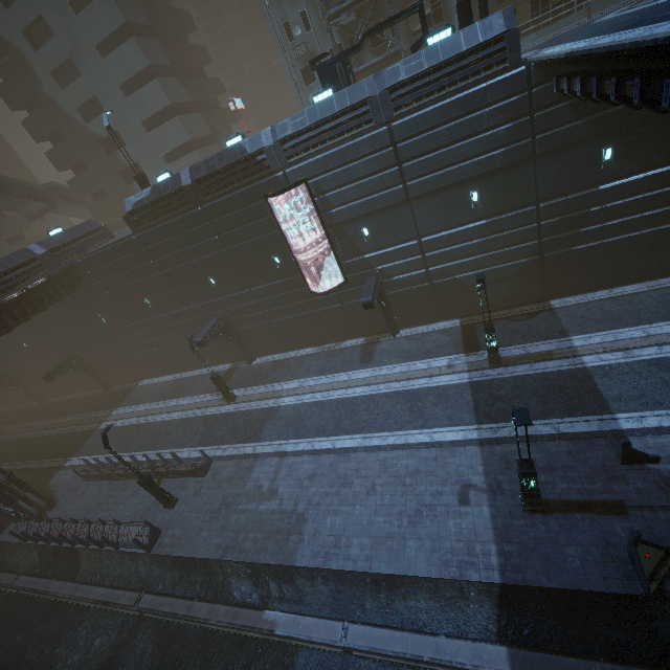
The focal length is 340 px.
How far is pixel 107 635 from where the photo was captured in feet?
49.2

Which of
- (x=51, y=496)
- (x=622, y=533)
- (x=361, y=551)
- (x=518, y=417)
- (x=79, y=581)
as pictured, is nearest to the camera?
(x=518, y=417)

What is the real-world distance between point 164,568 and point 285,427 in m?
8.60

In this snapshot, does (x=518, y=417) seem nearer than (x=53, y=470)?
Yes

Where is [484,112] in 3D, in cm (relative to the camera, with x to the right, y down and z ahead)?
(673, -1003, 1511)

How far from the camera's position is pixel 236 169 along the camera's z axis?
19.2 m

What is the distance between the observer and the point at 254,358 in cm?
2750

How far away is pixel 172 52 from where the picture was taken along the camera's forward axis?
105 ft

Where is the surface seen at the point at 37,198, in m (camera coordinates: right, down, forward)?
(-31.92, -14.64, 35.91)

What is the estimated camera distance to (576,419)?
1363cm

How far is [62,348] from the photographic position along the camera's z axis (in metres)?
32.2

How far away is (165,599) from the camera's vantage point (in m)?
14.5

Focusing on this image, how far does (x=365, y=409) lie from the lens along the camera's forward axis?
60.6ft

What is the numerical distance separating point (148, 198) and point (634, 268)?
28.9m

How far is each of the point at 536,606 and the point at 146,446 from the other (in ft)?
77.9

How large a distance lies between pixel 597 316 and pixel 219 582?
73.3 feet

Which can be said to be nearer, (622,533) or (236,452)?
(622,533)

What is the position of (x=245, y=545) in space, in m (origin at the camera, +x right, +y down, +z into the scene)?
(-3.93, 9.26, 14.71)

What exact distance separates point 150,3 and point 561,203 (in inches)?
1542

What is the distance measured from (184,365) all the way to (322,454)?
62.4 ft

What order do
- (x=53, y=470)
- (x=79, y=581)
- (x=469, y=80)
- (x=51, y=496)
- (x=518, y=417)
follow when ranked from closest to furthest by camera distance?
(x=518, y=417) < (x=469, y=80) < (x=79, y=581) < (x=51, y=496) < (x=53, y=470)

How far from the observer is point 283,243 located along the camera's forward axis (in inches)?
835

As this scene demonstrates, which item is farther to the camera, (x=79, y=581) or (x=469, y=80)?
(x=79, y=581)
